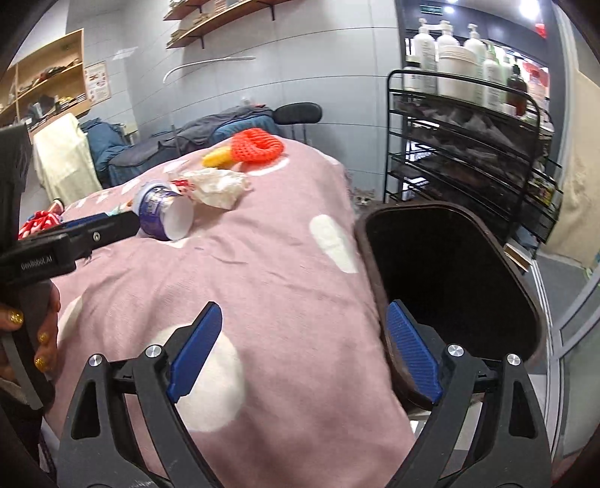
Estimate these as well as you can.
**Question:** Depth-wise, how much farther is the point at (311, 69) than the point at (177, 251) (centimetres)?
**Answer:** Roughly 86.9 centimeters.

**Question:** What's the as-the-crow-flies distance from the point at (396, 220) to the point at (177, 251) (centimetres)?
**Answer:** Roughly 31.5 centimeters.

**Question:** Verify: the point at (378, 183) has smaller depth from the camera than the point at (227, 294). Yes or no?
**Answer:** No.

